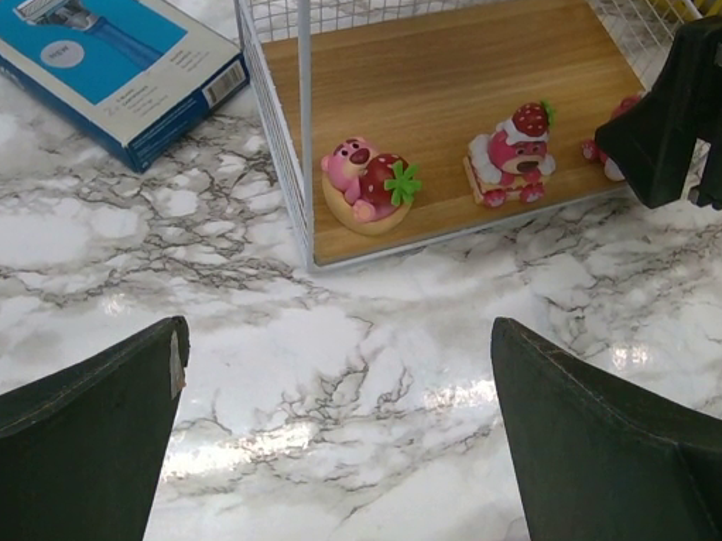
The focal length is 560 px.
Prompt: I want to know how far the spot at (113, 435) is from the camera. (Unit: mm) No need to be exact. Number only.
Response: 107

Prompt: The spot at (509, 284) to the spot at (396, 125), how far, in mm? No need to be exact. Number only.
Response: 140

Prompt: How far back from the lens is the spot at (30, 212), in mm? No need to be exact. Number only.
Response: 367

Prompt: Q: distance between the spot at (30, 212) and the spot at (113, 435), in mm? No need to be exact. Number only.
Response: 321

